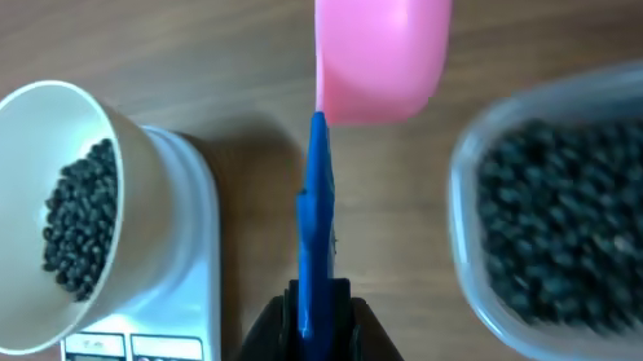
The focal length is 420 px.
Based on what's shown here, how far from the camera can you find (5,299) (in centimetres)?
28.9

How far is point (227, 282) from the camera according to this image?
31.3 cm

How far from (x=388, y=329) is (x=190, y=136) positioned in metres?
0.21

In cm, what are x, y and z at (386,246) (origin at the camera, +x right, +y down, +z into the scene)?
(4.1, 4.2, 26.9)

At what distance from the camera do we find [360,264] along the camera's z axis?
274 mm

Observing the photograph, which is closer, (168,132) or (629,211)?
(629,211)

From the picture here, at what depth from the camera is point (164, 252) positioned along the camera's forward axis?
0.920 feet

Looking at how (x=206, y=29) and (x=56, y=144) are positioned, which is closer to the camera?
(x=56, y=144)

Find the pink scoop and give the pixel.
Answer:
(383, 22)

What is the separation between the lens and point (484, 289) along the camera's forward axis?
177 mm

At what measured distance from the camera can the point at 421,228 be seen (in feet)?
0.86

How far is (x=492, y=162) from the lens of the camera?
0.19m

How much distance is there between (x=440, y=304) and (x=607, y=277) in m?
0.09

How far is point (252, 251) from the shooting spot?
1.008 feet

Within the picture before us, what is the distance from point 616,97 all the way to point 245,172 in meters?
0.23

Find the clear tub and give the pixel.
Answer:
(466,177)

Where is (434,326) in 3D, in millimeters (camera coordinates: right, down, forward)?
(67, 87, 252)

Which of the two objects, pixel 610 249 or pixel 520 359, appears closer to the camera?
pixel 610 249

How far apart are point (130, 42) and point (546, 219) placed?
0.37 meters
